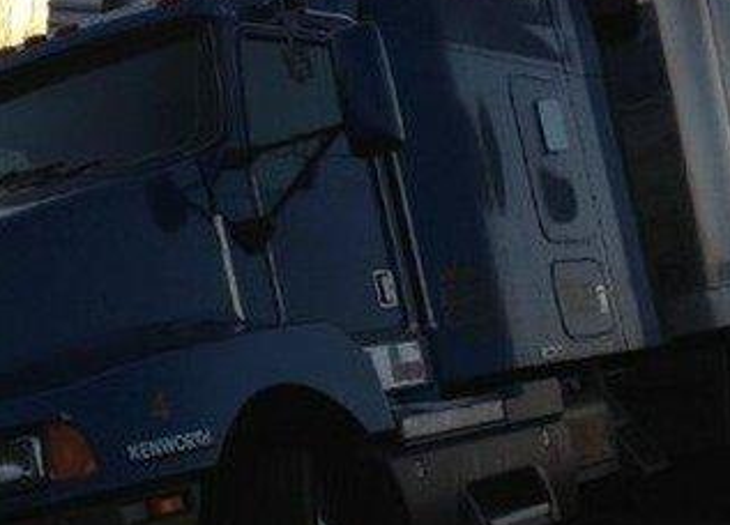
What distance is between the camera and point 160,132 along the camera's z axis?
606cm

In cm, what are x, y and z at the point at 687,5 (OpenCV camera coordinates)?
(185, -147, 905)

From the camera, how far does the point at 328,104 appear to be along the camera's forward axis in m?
6.54

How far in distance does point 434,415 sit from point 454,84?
5.58 feet

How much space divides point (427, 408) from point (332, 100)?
1.34 meters

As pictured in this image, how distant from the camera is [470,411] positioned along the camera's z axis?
6875 millimetres

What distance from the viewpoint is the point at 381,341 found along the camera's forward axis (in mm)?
6634

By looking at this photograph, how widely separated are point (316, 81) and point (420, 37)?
0.99 m

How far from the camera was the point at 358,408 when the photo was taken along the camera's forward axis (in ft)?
19.6

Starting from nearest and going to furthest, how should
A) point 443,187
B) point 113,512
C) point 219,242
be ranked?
point 113,512
point 219,242
point 443,187

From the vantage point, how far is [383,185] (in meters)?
6.93

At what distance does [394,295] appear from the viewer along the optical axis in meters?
6.84

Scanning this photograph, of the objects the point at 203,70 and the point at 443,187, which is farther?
the point at 443,187

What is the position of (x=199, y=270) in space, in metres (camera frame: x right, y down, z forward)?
(-0.60, 0.03, 5.77)

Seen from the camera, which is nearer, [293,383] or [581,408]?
[293,383]

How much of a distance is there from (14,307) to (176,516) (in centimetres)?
91

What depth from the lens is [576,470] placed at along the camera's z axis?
7.73 meters

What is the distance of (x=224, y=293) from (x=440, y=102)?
1.95 m

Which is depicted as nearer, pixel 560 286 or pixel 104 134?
pixel 104 134

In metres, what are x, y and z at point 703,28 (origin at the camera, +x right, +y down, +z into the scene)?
(1.96, -1.35, 9.13)

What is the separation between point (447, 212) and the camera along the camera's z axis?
7252 millimetres

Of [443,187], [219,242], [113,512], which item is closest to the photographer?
[113,512]

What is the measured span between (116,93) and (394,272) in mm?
1471
